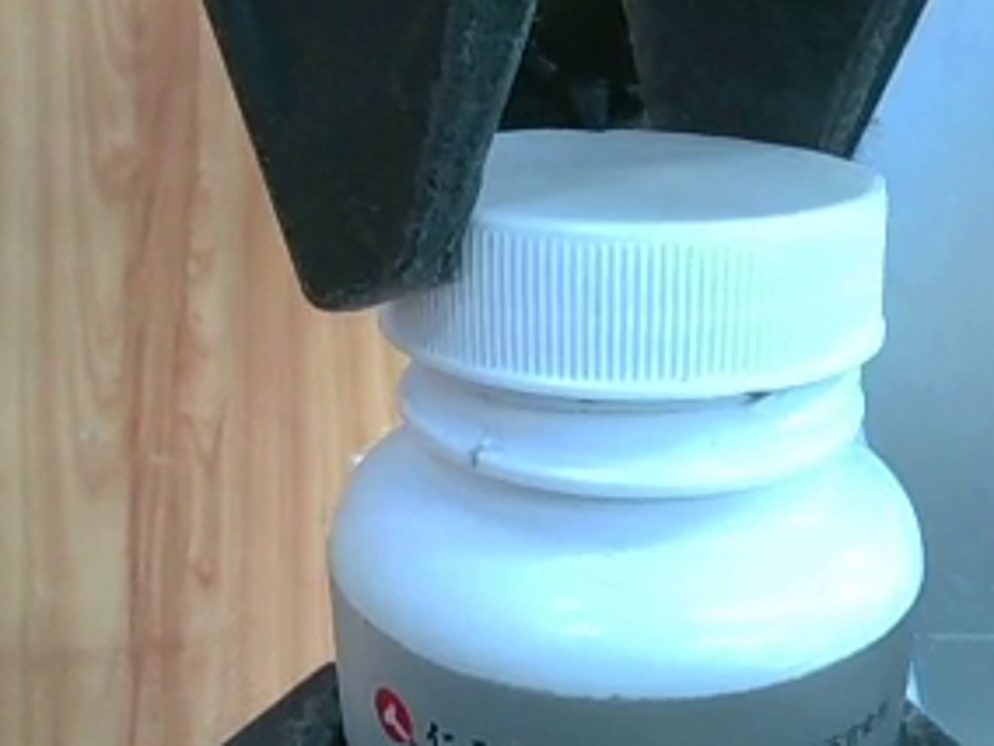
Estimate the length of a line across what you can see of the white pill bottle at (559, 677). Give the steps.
Physical size ≈ 4.4 cm
Endpoints: (341, 677), (904, 677)
Apparent size = 904 - 341 = 563 px
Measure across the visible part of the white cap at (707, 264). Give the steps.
Physical size ≈ 3.0 cm
Endpoints: (463, 264), (880, 264)
Apparent size = 880 - 463 = 417 px
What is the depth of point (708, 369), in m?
0.090
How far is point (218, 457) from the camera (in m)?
0.301
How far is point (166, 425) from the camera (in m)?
0.299
